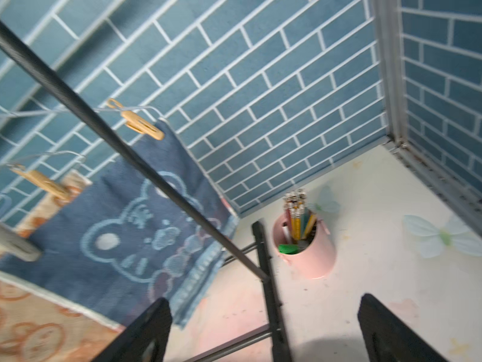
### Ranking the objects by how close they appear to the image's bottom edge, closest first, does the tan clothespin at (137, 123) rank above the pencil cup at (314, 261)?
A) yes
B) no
B

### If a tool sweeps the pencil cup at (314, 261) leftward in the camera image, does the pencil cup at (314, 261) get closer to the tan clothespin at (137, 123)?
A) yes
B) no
A

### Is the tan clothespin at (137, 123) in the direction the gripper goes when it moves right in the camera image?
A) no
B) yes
A

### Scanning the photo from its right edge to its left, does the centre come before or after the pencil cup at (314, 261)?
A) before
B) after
B

